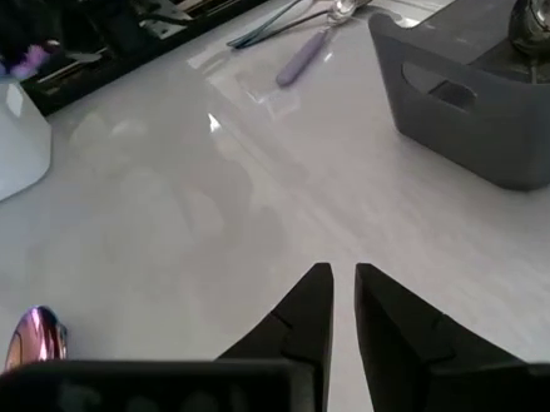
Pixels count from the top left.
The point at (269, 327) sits 70 mm from the camera.
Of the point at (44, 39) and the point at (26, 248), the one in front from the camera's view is the point at (44, 39).
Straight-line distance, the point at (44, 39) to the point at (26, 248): 171 mm.
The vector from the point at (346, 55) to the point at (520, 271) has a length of 281 mm.
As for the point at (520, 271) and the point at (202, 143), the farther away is the point at (202, 143).
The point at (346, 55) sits 408 mm from the camera.
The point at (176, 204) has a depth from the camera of 333 mm.
